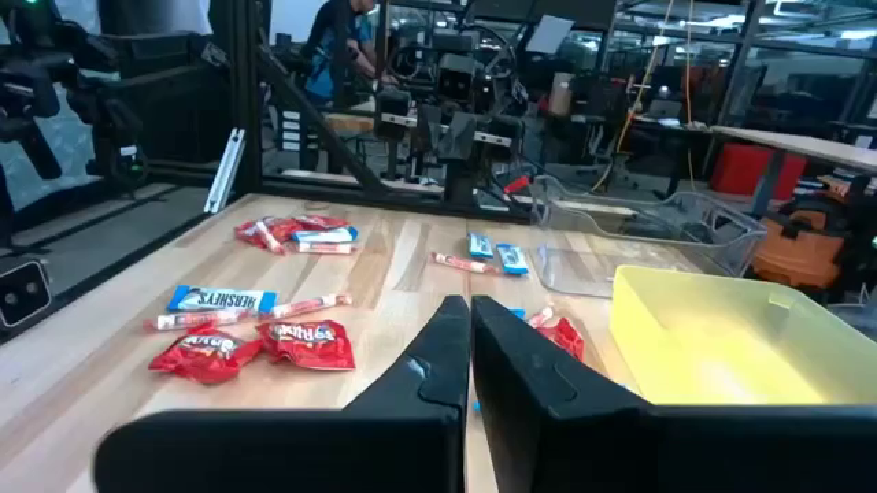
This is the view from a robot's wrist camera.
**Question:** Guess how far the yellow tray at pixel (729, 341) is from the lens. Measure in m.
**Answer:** Somewhere near 0.468 m.

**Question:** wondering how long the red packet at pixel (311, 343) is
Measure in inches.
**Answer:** 2.7 in, roughly.

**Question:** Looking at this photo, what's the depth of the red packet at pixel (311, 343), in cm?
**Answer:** The depth is 37.3 cm.

